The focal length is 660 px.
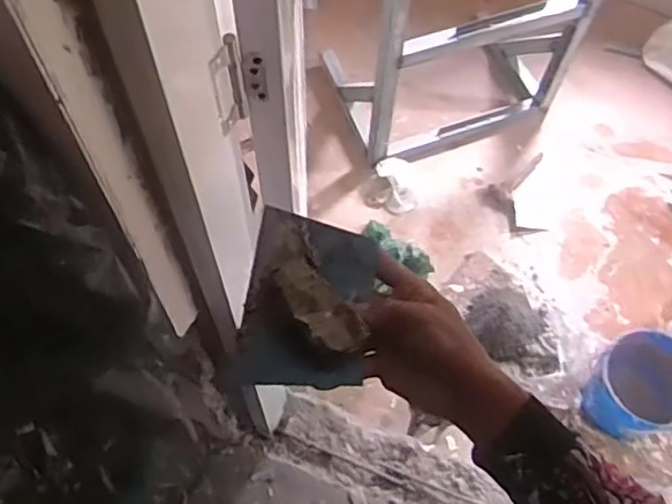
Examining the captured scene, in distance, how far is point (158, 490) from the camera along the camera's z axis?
1428 millimetres

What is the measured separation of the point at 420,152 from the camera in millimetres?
2127

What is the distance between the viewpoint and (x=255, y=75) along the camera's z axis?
0.61 metres

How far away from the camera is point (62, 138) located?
1.596 feet

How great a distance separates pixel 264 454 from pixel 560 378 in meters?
0.92

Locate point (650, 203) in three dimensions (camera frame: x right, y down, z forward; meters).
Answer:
(1.090, -0.167, 2.223)

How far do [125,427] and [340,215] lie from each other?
0.93 m

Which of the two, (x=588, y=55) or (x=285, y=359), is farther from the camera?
(x=588, y=55)

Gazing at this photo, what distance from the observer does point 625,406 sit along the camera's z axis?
170.3cm

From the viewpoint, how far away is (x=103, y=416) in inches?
56.40

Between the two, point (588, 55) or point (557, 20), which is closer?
point (557, 20)

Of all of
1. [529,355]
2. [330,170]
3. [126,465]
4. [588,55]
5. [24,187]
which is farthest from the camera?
[588,55]

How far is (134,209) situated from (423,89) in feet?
6.04

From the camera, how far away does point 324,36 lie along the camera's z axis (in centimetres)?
244.4

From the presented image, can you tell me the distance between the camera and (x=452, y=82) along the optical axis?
2.31 m

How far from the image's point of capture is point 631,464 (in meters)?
1.78

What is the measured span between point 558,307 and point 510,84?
0.85 metres

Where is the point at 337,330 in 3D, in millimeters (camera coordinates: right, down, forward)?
(1, 57, 484)

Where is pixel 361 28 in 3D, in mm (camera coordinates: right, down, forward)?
(92, -805, 2354)

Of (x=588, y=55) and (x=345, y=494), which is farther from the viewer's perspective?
(x=588, y=55)

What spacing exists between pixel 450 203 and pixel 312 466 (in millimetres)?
1002

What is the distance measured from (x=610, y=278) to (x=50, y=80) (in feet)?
6.39

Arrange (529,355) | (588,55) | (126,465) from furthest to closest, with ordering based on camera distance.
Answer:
1. (588,55)
2. (529,355)
3. (126,465)
